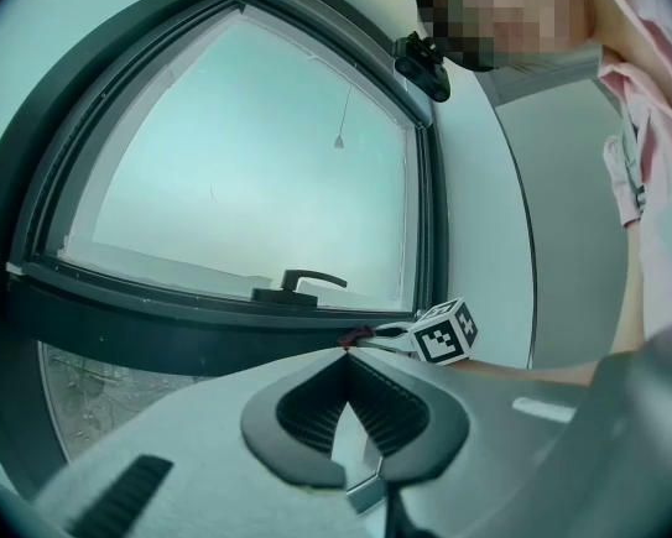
Estimate the camera's range to the spot at column 334, row 109. [centimetres]
around 42.7cm
i need the depth for the spot at column 234, row 299
[centimetres]
around 25.1cm
Q: distance between the spot at column 334, row 109 and the spot at column 303, row 292 in centimetres?
around 50.5cm
Tell which is farther away: the spot at column 426, row 298 or the spot at column 194, row 116.
the spot at column 426, row 298
Let me know the depth of the spot at column 303, row 292. [centimetres]
around 37.1cm
Is the spot at column 332, row 406 at less than 5cm from the camera? Write 1 for yes and 0 for no.
0
